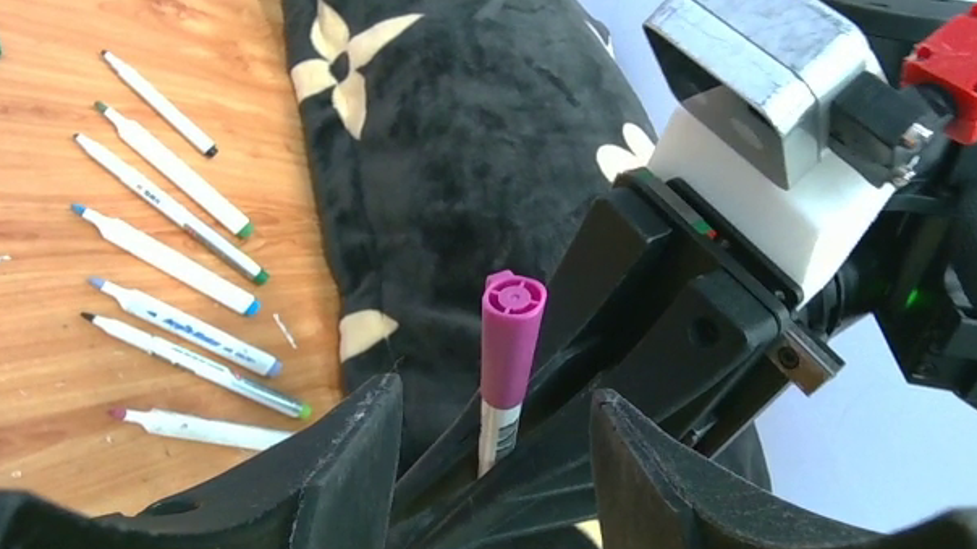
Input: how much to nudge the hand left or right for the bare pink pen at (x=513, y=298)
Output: Right 0.4cm.
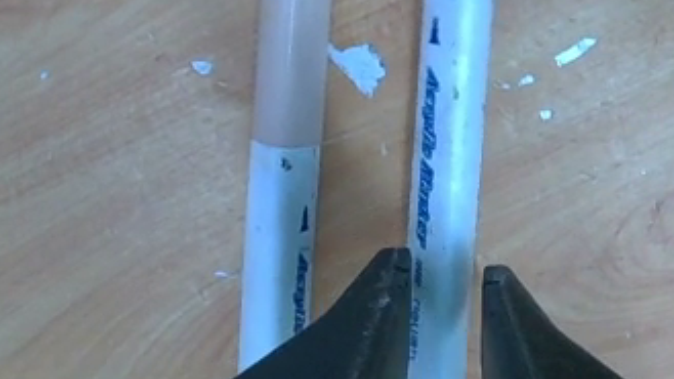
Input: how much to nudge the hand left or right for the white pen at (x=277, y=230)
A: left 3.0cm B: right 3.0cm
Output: A
